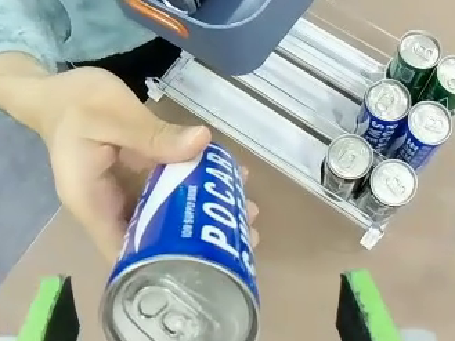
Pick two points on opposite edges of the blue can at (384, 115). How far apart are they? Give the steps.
True size ≈ 4.8 cm
Edges: (362, 106), (402, 123)
Apparent size = √((402 − 362)² + (123 − 106)²) = 43 px
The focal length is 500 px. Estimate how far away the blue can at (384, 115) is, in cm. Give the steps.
Depth = focal length × true size / apparent size = 500 × 4.8 / 43 = 55.8 cm
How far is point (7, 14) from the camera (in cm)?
36.4
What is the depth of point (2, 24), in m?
0.354
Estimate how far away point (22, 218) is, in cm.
162.8
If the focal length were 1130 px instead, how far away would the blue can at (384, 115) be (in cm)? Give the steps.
Depth = focal length × true size / apparent size = 1130 × 4.8 / 43 = 126.1 cm
